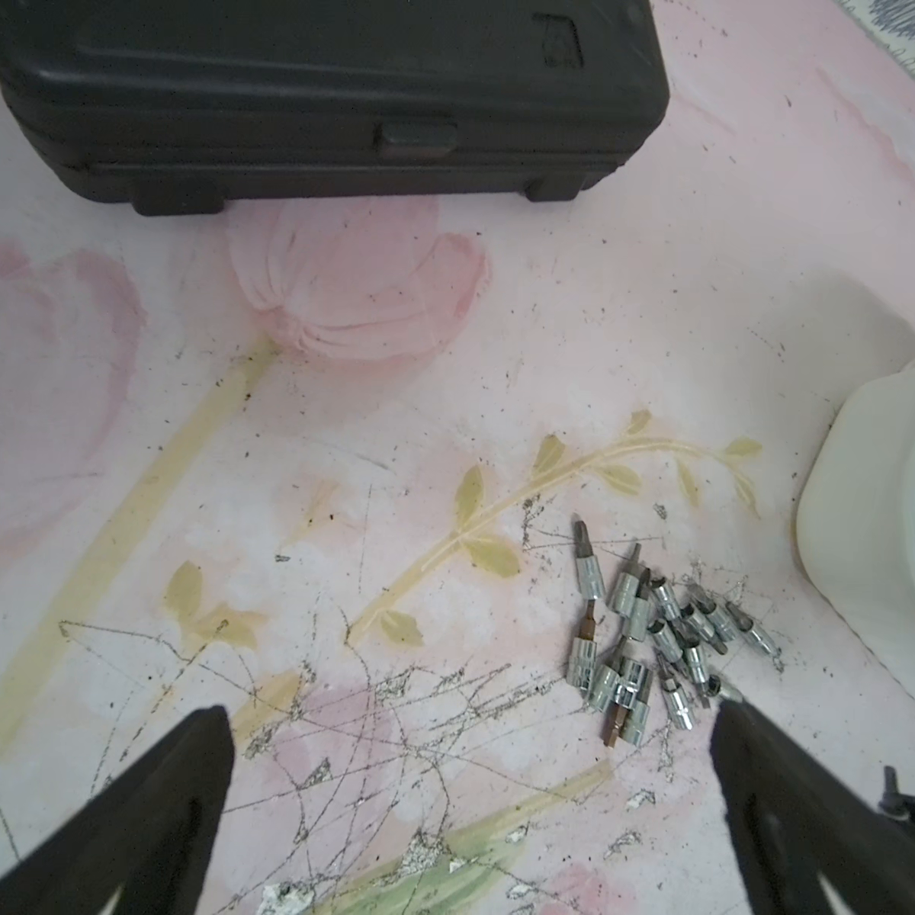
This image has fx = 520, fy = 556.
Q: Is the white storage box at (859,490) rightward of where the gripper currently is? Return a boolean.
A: True
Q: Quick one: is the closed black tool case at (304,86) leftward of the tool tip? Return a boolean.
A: True
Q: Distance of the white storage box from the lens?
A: 264mm
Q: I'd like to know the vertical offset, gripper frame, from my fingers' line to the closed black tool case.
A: 109mm up
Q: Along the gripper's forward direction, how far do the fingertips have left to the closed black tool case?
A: 121mm
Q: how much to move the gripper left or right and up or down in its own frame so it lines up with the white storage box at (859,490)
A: 199mm right, 50mm down
